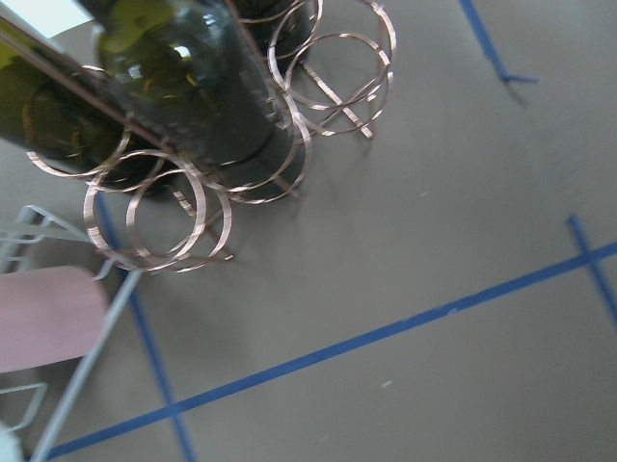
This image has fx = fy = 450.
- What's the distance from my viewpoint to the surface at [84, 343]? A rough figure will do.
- 36 centimetres
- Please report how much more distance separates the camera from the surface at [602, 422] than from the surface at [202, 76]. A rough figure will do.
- 13 centimetres
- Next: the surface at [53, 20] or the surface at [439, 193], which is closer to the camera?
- The surface at [439, 193]
